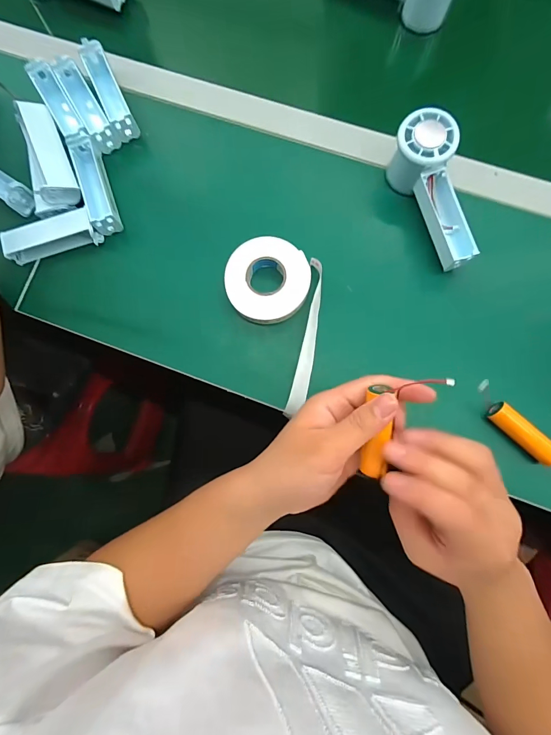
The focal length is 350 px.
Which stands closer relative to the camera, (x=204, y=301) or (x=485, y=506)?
(x=485, y=506)

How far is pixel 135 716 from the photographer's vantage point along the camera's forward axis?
0.633 feet

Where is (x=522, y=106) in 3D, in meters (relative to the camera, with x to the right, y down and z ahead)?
(0.554, -0.585, 0.781)

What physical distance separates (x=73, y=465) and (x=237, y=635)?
0.63 metres

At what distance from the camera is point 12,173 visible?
0.41 m

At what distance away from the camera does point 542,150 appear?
2.558 feet

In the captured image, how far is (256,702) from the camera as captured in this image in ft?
0.73

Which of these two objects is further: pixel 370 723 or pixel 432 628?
pixel 432 628

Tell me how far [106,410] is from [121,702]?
1012 mm

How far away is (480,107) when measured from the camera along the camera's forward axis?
2.781 feet

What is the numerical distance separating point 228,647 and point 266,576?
5.47 inches

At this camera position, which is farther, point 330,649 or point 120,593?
point 330,649

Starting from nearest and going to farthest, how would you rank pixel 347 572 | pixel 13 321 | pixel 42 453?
1. pixel 347 572
2. pixel 13 321
3. pixel 42 453

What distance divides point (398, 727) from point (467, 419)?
274 millimetres

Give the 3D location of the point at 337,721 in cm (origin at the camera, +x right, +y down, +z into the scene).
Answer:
(4.4, 25.1, 24.7)

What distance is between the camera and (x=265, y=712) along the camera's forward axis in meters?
0.22

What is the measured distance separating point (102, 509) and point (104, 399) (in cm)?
50.6

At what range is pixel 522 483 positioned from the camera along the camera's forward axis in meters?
0.36

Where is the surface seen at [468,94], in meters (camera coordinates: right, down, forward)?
(0.475, -0.670, 0.855)

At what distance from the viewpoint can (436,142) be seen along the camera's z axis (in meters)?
0.34

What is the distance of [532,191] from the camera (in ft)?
1.27

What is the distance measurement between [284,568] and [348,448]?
242mm

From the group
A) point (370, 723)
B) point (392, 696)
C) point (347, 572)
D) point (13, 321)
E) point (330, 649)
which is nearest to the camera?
point (370, 723)
